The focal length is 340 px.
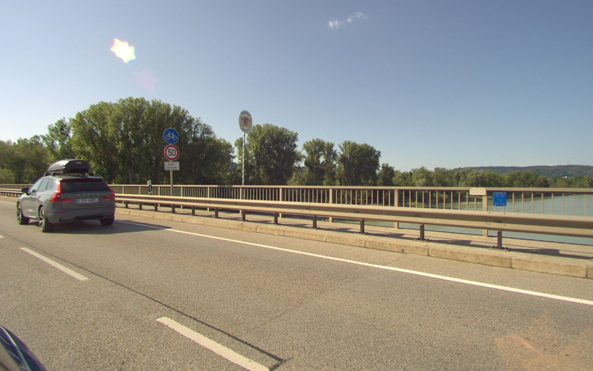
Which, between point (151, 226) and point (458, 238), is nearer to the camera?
point (458, 238)

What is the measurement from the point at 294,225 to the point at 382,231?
92.7 inches

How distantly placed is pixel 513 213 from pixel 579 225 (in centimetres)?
80

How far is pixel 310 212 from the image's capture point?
8.12 m

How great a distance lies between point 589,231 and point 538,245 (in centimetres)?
129

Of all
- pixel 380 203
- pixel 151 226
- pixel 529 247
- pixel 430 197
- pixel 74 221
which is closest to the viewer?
pixel 529 247

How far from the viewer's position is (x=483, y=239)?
6.89 m

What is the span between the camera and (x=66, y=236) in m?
8.67

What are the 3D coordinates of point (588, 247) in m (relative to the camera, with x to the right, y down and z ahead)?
(5.00, 1.03, 6.04)

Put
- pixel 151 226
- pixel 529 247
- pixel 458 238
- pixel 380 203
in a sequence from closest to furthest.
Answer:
pixel 529 247 → pixel 458 238 → pixel 380 203 → pixel 151 226

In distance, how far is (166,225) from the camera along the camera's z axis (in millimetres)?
10443

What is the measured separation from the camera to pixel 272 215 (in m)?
9.36

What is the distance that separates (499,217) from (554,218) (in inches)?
28.5

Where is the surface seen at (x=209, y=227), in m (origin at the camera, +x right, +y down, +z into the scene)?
(-2.54, 1.18, 9.89)

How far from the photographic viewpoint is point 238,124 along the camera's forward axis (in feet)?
38.6

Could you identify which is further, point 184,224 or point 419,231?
point 184,224

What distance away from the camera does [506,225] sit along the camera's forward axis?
5737mm

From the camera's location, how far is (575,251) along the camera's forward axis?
5752 millimetres

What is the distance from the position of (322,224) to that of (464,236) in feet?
11.1

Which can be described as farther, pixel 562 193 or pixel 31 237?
pixel 31 237

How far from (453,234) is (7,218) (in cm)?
1600

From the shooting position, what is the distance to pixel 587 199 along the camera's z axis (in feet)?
20.2

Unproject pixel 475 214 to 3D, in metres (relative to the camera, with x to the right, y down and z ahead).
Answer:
(3.03, 0.48, 5.90)
